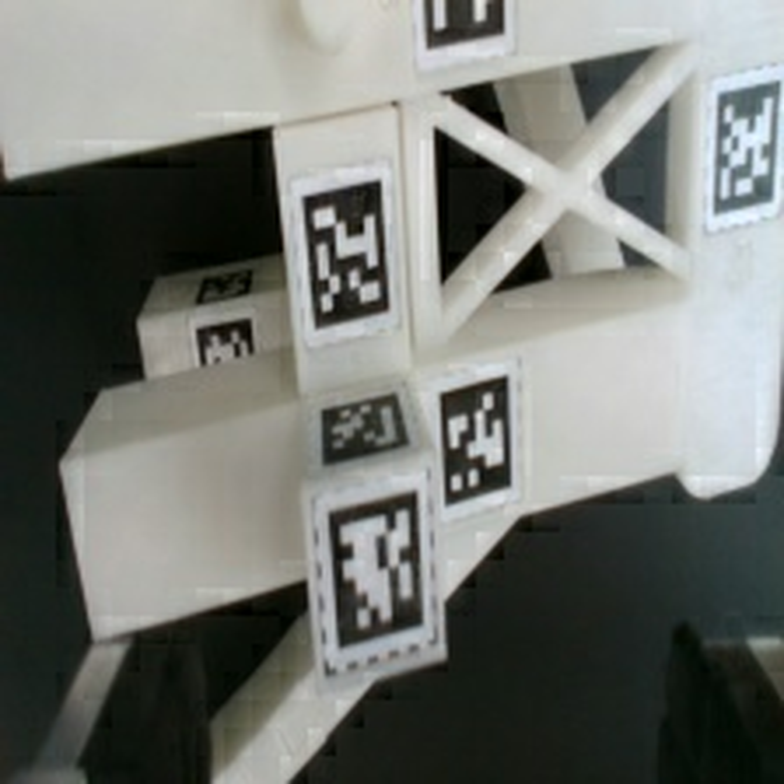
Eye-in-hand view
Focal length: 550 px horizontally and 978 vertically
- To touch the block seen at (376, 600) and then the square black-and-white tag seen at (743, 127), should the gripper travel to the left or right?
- right
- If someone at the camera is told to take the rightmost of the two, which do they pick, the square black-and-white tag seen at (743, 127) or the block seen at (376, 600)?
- the square black-and-white tag
